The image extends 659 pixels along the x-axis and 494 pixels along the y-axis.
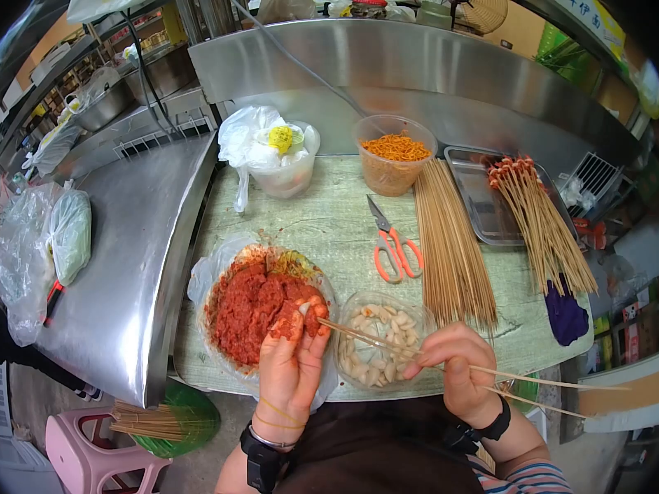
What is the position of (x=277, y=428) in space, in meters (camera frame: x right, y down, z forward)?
(-0.057, 0.205, 0.228)

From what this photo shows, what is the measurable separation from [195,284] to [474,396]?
452mm

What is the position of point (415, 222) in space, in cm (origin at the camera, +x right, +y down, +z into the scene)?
(18.2, -5.3, 51.1)

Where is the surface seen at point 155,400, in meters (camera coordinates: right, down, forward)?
(-0.262, 0.228, 0.262)

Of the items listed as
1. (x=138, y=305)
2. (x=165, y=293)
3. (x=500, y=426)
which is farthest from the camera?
(x=165, y=293)

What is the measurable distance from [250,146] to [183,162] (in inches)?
6.79

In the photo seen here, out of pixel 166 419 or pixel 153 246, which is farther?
pixel 166 419

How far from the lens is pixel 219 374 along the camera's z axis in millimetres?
372

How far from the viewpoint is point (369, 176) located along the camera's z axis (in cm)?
51.9

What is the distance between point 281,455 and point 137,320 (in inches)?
11.40

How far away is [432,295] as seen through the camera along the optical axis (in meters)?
0.425

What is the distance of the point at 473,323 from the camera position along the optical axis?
0.399m

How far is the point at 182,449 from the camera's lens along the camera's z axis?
1.699ft

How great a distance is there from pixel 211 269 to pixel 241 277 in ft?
0.254

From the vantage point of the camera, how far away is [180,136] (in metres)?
0.526

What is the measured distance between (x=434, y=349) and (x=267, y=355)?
0.180 meters

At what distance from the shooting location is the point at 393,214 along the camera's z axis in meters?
0.519

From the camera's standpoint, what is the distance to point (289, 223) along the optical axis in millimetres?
518

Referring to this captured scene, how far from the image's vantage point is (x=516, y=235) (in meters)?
0.538

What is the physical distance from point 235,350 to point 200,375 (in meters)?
0.117

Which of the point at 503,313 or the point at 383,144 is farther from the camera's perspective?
the point at 383,144

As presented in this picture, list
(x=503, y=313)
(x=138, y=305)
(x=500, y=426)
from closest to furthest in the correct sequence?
(x=500, y=426)
(x=138, y=305)
(x=503, y=313)
